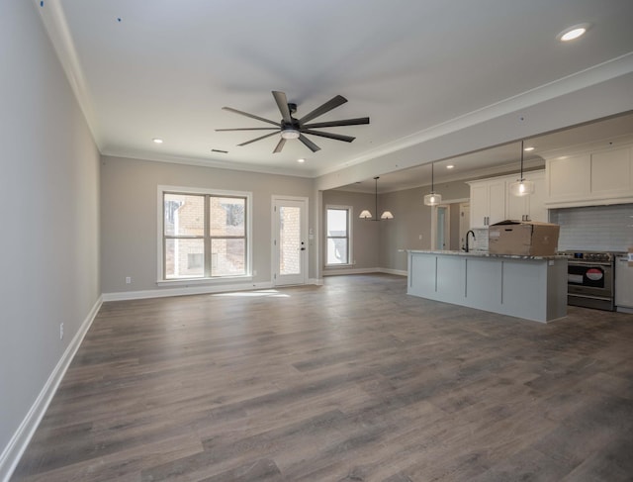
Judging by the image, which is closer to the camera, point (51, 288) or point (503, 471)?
point (503, 471)

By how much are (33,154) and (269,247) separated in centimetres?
553

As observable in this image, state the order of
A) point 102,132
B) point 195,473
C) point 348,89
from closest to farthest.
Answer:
point 195,473
point 348,89
point 102,132

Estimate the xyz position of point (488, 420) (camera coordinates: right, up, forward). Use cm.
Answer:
(112, -117, 211)

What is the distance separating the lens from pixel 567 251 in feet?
19.2

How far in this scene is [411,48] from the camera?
9.14ft

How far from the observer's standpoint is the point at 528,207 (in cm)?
646

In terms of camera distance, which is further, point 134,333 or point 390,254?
point 390,254

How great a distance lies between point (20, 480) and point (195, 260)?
17.6ft

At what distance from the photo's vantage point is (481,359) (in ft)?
10.3

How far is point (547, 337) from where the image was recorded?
381 centimetres

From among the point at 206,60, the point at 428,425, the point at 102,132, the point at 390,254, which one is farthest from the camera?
the point at 390,254

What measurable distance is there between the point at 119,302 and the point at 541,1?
678 centimetres

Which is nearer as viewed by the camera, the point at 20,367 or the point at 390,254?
the point at 20,367

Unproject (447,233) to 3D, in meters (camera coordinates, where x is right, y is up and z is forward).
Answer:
(3.88, 0.23, 9.56)

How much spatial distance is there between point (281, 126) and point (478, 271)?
154 inches

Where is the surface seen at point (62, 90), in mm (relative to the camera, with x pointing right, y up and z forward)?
(-2279, 1351, 2902)

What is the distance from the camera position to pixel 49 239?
245 cm

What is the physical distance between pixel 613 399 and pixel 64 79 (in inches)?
207

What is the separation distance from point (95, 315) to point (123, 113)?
2.90m

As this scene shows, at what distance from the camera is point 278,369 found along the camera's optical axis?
9.57 ft

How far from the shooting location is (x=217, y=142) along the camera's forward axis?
5.44m

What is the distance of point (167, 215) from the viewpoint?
6.49 metres
